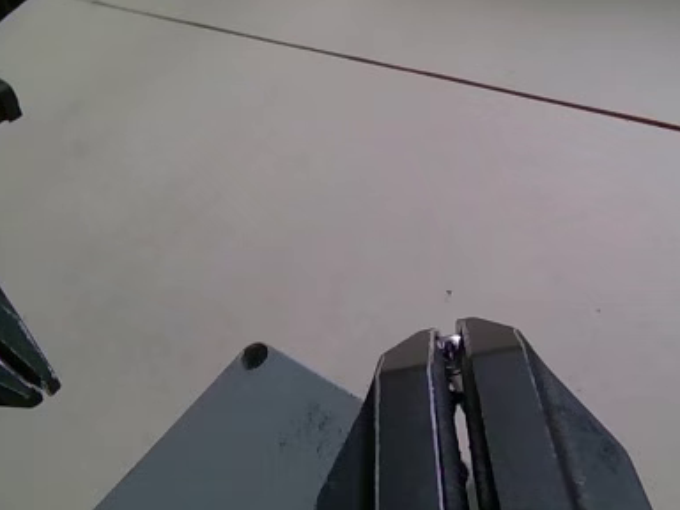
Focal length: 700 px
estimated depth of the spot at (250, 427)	13.9cm
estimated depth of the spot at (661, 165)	24.4cm
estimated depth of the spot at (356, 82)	35.2cm
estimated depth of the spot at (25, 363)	18.4cm
